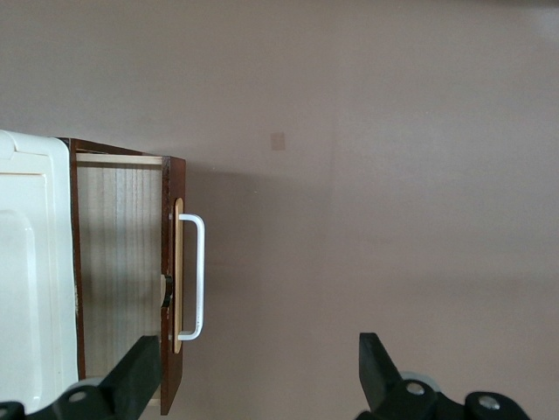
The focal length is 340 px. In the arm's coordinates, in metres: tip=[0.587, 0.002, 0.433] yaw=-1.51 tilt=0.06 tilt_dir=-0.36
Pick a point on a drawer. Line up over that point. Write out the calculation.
Drawer: pixel (119, 262)
Spot straight below the gripper: (268, 216)
Error right in the picture ~ -0.200 m
Error up in the picture ~ -0.042 m
Picture right, in the arm's axes = (cos(yaw), sin(yaw)) = (cos(-1.51), sin(-1.51)) = (0.061, -0.998)
Picture up, in the arm's axes = (-sin(yaw), cos(yaw)) = (0.998, 0.061)
Move = error right * picture right + error up * picture up = -0.200 * (0.061, -0.998) + (-0.042) * (0.998, 0.061) = (-0.054, 0.197) m
New position = tip + move = (0.587, 0.002) + (-0.054, 0.197) = (0.533, 0.199) m
Length of the move = sqrt((-0.054)**2 + 0.197**2) = 0.204 m
Lined up before moving (within 0.02 m)? 0.204 >= 0.02, so no
